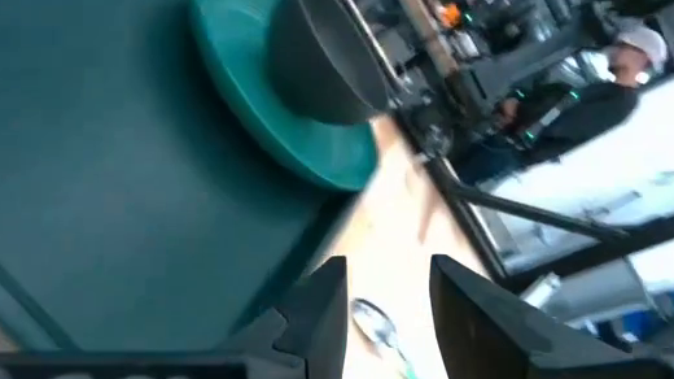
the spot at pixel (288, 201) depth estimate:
37.3 centimeters
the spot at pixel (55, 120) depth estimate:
23.2 centimeters
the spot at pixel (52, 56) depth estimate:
24.9 centimeters
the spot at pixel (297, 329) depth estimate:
6.7 centimeters
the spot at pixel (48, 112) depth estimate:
23.1 centimeters
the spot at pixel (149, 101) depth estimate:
29.4 centimeters
